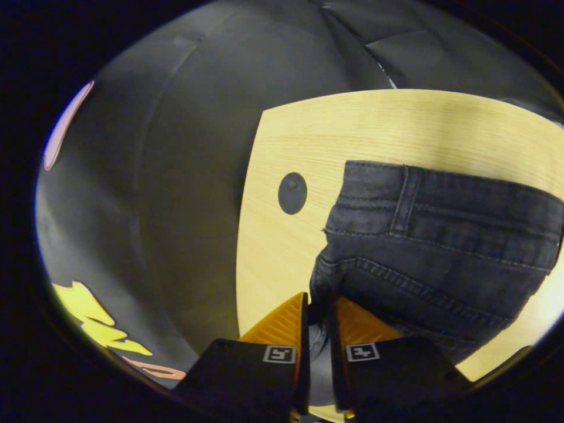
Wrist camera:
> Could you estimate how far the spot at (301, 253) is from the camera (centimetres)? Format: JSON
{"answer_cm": 23.4}
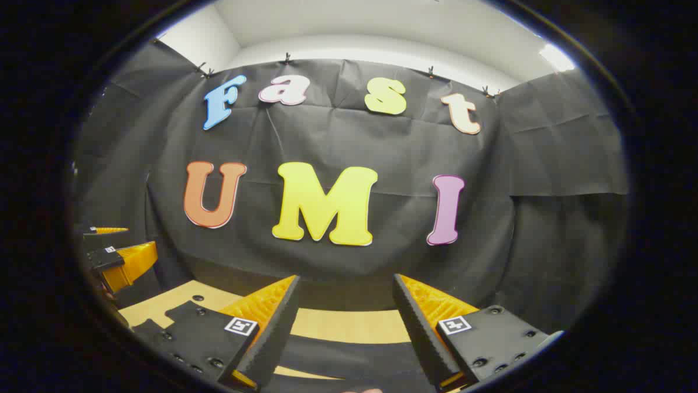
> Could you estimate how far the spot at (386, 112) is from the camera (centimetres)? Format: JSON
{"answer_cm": 67.3}
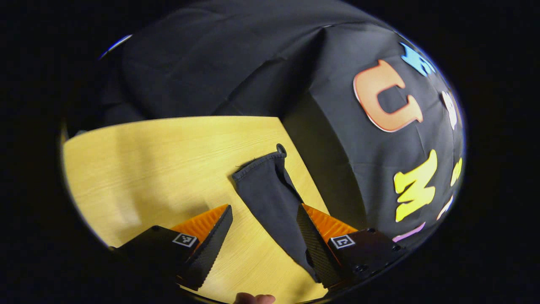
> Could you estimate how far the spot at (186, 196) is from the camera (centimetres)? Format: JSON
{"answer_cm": 16.7}
